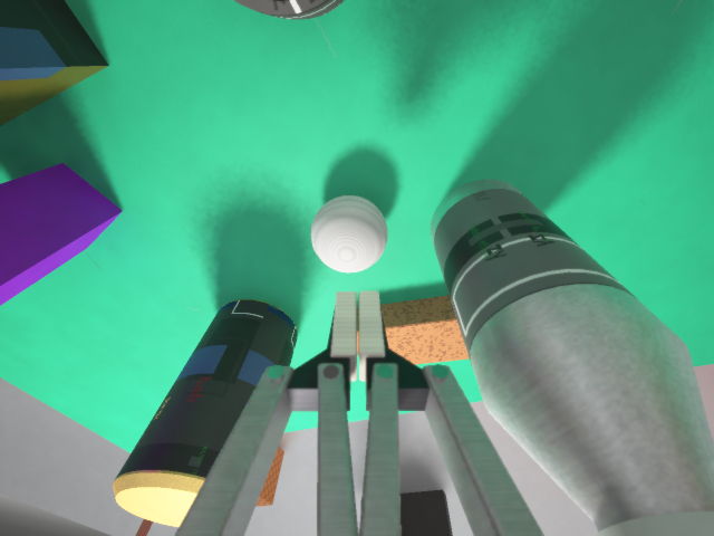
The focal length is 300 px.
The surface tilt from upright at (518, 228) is 0 deg.
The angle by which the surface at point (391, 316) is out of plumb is 0 deg.
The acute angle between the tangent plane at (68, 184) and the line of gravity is 0 deg.
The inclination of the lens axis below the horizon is 55 deg.
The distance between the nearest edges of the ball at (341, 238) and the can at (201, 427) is 7.1 cm.
